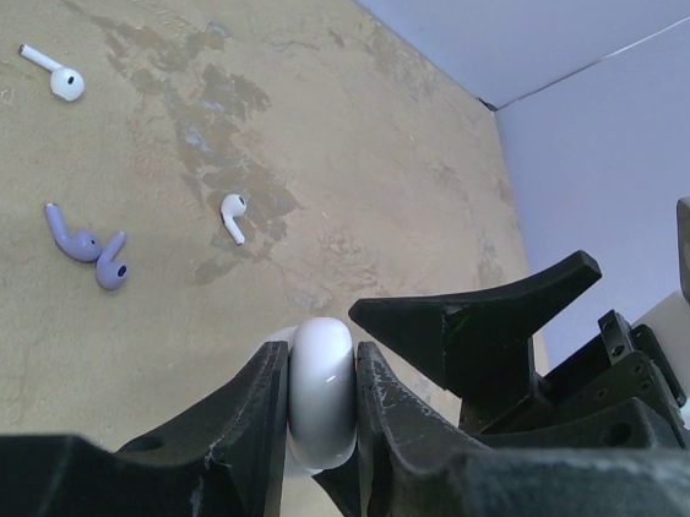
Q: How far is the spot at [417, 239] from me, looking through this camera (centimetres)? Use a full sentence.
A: From where the picture was taken, the spot at [417, 239] is about 50.0 centimetres away.
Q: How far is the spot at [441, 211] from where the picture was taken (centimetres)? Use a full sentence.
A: The spot at [441, 211] sits 56.3 centimetres from the camera.
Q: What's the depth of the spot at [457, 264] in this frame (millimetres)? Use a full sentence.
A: The camera is separated from the spot at [457, 264] by 557 millimetres.
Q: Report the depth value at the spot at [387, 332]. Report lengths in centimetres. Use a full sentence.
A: The range from the camera to the spot at [387, 332] is 25.3 centimetres.
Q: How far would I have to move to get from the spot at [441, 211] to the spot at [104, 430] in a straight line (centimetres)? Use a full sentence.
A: The distance of the spot at [441, 211] from the spot at [104, 430] is about 43.0 centimetres.
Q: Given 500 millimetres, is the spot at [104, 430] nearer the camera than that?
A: yes
